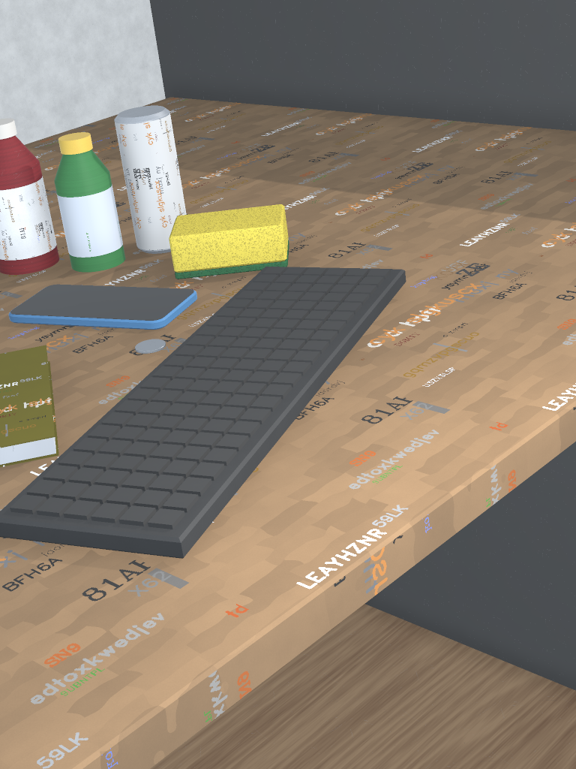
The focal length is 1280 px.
- What's the distance from my viewpoint to the coin at <150, 346>?
A: 1.0 metres
B: 0.6 metres
- A
- ok so the keyboard at <202, 416> and the phone at <104, 306>, which one is further away from the camera in this shot
A: the phone
B: the keyboard
- A
- From the camera's point of view, which is nearer: the can at <151, 175> or the spot at <54, 212>?
A: the can at <151, 175>
B: the spot at <54, 212>
- A
- At what distance from the camera does the spot at <149, 315> appear?
A: 1.1 metres
B: 0.5 metres
- A
- Between the spot at <81, 247> and the spot at <457, 642>, how much farther out is the latter?
A: 0.1 metres
B: 0.7 metres
C: 0.2 metres
D: 0.4 metres
- B
